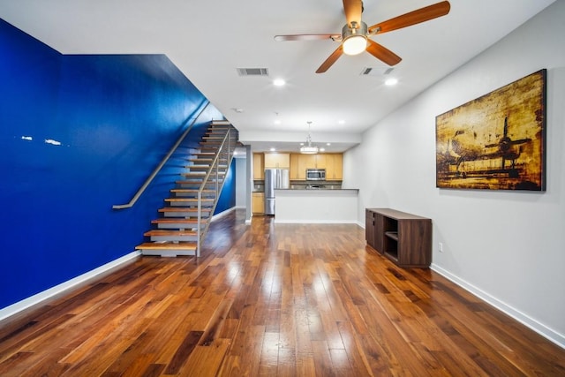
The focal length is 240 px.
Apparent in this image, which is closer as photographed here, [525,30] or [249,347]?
[249,347]

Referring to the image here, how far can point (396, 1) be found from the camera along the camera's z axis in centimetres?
181

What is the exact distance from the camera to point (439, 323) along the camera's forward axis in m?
2.01

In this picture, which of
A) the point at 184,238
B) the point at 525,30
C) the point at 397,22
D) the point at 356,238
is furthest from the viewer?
the point at 356,238

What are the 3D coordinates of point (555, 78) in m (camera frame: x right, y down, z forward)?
(2.09, -0.85, 1.81)

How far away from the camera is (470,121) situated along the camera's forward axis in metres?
2.62

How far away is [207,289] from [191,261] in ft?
3.64

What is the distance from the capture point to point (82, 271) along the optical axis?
2.85m

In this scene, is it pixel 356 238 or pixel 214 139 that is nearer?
pixel 356 238

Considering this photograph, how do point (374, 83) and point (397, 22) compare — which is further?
point (374, 83)

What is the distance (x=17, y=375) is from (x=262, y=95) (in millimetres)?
3771

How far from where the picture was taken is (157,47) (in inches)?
95.8

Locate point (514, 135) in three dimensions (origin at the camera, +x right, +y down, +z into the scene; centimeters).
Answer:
(207, -47, 211)

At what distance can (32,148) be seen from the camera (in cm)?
228

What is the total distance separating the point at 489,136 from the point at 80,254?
470cm

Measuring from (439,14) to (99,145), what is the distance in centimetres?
382

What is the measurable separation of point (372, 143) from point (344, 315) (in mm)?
4494

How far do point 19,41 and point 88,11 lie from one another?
0.87m

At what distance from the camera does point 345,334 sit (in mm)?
1859

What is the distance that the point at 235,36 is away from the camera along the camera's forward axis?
2.25m

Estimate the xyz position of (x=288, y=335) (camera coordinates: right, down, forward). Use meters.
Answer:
(0.04, 1.15, 1.84)

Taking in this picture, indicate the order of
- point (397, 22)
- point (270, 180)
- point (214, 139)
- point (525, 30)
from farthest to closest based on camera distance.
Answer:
point (270, 180) > point (214, 139) > point (525, 30) > point (397, 22)

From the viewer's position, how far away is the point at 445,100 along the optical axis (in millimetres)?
3066
